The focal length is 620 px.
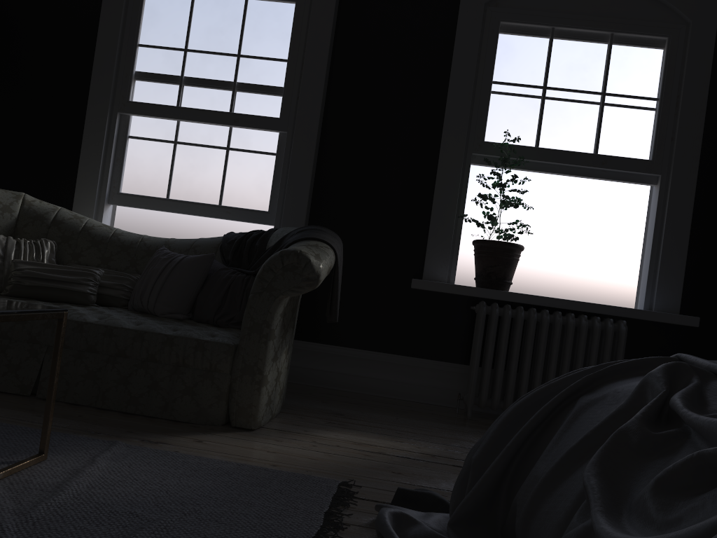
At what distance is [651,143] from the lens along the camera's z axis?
14.9ft

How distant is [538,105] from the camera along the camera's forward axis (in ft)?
15.1

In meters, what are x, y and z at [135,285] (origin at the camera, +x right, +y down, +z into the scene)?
(-1.42, 0.03, 3.96)

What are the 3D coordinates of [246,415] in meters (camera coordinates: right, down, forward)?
(-0.57, 0.67, 3.13)

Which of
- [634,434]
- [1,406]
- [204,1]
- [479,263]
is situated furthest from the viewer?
[204,1]

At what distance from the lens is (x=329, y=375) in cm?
475

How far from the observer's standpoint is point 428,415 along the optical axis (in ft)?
13.8

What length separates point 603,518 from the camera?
114cm

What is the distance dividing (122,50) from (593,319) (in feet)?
13.5

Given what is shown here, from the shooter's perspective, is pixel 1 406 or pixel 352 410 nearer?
pixel 1 406

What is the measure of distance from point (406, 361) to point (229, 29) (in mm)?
2915

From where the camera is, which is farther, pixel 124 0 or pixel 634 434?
pixel 124 0

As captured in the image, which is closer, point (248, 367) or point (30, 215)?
point (248, 367)

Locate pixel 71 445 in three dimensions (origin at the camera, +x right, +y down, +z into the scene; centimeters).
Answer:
(-115, 66, 248)

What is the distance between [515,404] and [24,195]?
12.3 feet

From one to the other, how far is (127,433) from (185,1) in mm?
3568

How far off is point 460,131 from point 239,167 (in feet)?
5.65

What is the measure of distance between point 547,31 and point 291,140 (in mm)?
2074

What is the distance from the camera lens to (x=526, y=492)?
176cm

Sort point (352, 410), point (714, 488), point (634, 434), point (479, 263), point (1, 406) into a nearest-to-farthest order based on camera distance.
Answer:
point (714, 488), point (634, 434), point (1, 406), point (352, 410), point (479, 263)

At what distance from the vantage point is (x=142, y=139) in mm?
4926

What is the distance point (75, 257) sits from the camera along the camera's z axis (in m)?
4.22

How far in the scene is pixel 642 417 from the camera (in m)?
1.39
